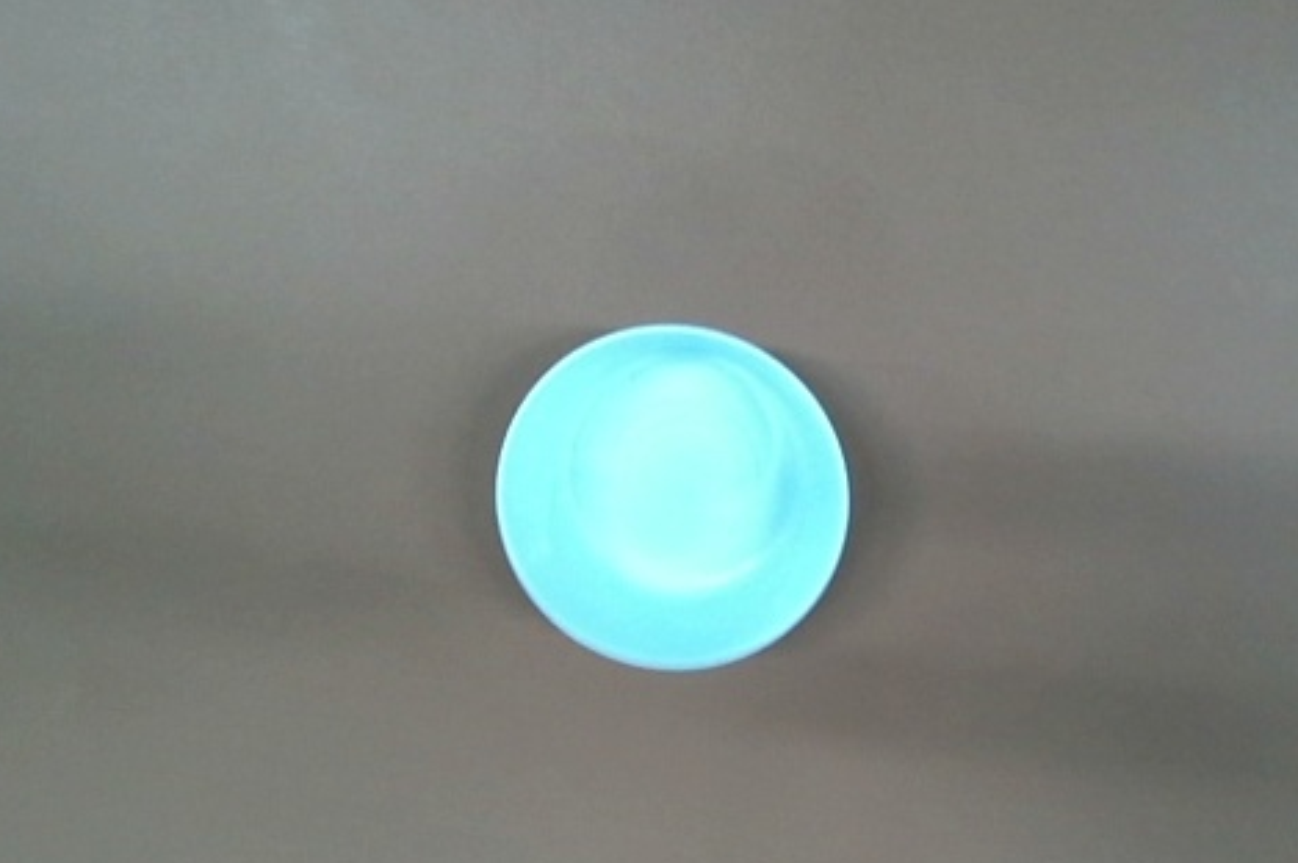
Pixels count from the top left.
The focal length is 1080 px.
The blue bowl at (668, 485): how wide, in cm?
Close to 12.2 centimeters.
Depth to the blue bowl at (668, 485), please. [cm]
The blue bowl at (668, 485) sits about 39.9 centimeters away.
